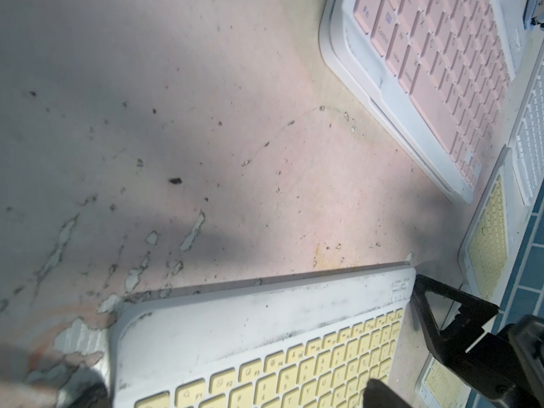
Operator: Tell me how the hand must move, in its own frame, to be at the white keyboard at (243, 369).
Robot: 0.3cm to the right, 2.3cm down, 2.3cm forward
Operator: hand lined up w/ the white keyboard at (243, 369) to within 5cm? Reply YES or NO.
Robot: YES
